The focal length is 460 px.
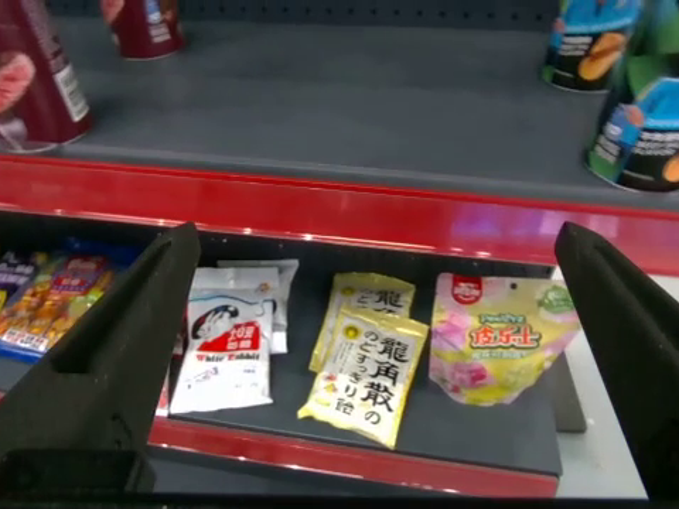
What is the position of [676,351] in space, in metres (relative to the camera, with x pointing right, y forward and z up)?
(0.062, 0.085, -0.018)

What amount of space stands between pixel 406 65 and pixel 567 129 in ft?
0.54

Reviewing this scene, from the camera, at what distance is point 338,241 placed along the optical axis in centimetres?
30.6

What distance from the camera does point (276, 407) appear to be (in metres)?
0.64

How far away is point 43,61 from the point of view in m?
0.30

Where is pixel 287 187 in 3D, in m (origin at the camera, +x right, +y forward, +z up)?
(-0.033, 0.299, 0.042)

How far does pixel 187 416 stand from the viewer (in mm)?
634

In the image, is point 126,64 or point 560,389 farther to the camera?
point 560,389

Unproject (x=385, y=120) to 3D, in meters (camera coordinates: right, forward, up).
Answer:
(0.035, 0.351, 0.100)

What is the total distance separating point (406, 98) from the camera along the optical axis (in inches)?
15.01

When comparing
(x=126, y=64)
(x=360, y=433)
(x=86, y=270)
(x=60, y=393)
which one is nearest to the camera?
(x=60, y=393)

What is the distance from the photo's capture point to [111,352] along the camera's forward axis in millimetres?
85

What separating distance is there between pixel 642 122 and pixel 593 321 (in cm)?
20.3

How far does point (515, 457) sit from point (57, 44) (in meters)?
0.64

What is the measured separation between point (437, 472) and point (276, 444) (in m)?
0.21

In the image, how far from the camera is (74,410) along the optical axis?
73 millimetres

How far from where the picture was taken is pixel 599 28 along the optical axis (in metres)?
0.35

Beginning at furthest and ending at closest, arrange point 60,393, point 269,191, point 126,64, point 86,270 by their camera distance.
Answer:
point 86,270, point 126,64, point 269,191, point 60,393

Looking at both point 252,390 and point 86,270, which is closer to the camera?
point 252,390

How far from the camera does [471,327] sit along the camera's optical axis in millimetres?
558

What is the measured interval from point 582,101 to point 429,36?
191mm

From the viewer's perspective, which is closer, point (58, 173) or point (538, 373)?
point (58, 173)

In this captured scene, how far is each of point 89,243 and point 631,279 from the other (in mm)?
884
